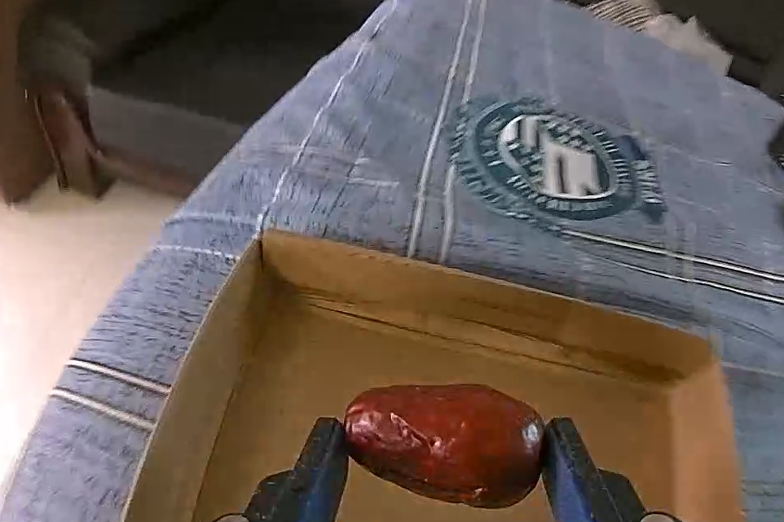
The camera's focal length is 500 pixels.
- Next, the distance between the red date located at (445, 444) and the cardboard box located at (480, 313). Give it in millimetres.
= 104
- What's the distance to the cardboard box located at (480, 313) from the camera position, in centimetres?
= 20.2
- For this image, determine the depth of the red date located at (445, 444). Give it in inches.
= 4.0
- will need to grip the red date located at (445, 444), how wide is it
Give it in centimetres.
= 2.6
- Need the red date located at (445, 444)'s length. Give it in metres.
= 0.044
